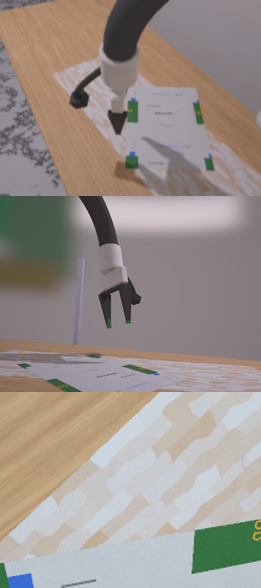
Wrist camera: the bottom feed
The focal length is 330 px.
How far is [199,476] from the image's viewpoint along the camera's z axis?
7.21 inches

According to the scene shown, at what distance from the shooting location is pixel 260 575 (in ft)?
0.732

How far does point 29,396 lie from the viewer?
5.67 inches

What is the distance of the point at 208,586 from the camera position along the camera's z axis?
0.698 feet
